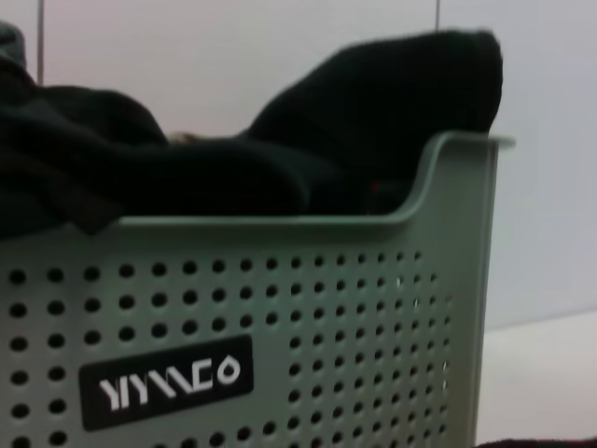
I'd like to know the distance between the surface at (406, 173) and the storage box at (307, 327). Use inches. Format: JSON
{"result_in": 3.2}

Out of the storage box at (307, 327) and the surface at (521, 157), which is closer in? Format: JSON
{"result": "storage box at (307, 327)"}

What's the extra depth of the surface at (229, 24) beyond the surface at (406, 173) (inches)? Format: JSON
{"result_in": 8.6}

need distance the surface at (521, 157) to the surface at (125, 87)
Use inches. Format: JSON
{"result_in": 18.7}

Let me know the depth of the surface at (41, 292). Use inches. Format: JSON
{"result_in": 6.6}

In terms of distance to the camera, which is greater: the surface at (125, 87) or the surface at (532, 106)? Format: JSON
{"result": "surface at (532, 106)"}

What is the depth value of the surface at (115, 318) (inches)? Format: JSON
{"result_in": 7.0}

